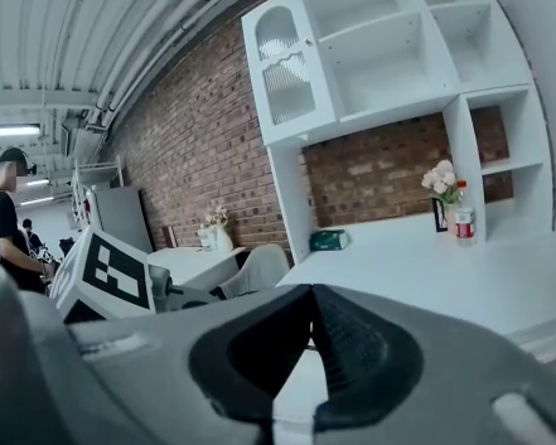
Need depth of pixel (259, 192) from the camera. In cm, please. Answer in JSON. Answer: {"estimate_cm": 121.8}
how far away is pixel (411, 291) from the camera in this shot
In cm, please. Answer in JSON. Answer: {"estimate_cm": 42.9}
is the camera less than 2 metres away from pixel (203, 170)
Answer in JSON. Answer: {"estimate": true}
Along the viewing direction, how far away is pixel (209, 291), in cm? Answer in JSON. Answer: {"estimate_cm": 109.6}
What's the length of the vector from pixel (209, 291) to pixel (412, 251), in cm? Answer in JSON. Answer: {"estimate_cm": 105.0}
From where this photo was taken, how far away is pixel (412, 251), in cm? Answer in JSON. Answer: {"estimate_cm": 61.3}
